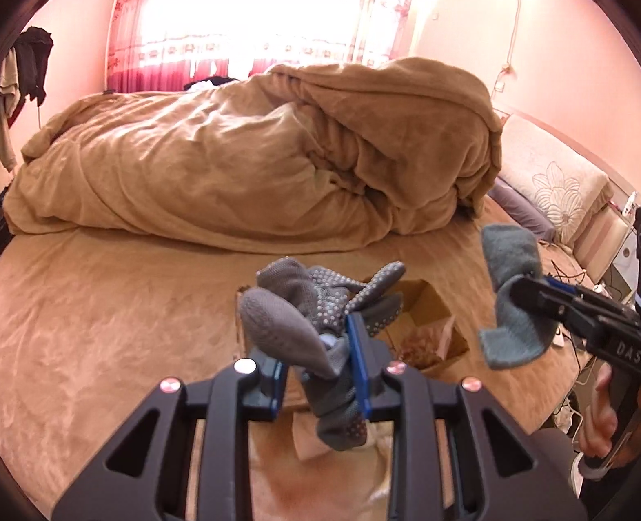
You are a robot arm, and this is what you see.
Range to the spot at (291, 353)? Reply in plain English.
The distance from the camera to the spot at (291, 353) comes out to 7.3 centimetres.

Tell me the distance from the viewpoint to the spot at (131, 349). Reply in plain English.
The spot at (131, 349) sits 22.4 centimetres from the camera.

Who is nearer to the camera, the spot at (360, 131) or the spot at (285, 291)? Reply in plain English.
Comparing the spot at (360, 131) and the spot at (285, 291), the smaller distance from the camera belongs to the spot at (285, 291).

What's the distance from my viewpoint to the spot at (374, 123)? Reply in plain English.
The spot at (374, 123) is at a depth of 31.1 centimetres.

Of the spot at (319, 51) and the spot at (224, 149), is the latter farther from the camera? (Y/N)
N.

What's the length of the vector from the spot at (224, 149) to the spot at (319, 51)? Reply in plain English.
Measured point to point, the spot at (224, 149) and the spot at (319, 51) are 247.4 centimetres apart.

